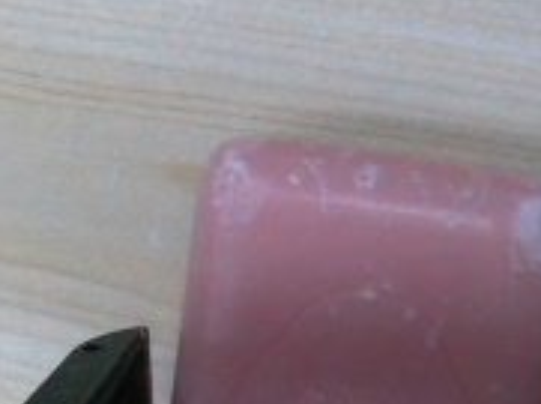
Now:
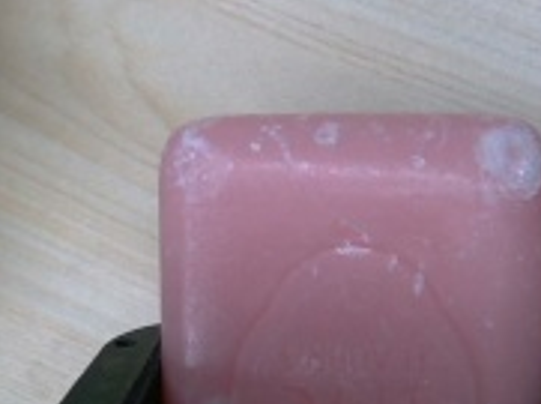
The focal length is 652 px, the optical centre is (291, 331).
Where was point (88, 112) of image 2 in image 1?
out of view
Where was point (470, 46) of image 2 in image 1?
[218, 57]
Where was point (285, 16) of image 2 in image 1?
[1, 71]
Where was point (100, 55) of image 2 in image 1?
out of view
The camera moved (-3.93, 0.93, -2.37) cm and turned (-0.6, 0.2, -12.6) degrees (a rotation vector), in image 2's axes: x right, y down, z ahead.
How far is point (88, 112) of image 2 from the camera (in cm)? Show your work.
Same point in image 1: out of view, so can't triangulate
Depth ≈ 14.7 cm
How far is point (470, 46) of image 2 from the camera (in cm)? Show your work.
Same point in image 1: (218, 57)
Lens distortion: small
Without the rotation = (218, 57) rotated by (0.6, -0.2, 12.6) degrees = (278, 39)
Disparity in x = 278 − 470 = -192 px
Pixels from centre = 278 − 291 = -13 px
Depth = (focal length × move right − pixels from centre × move ahead) / disparity = (652 × (-3.93) − (-13) × (-2.37)) / (-192) = (-2562.36 − 30.81) / (-192) = -2593.17 / (-192) = 13.5 cm
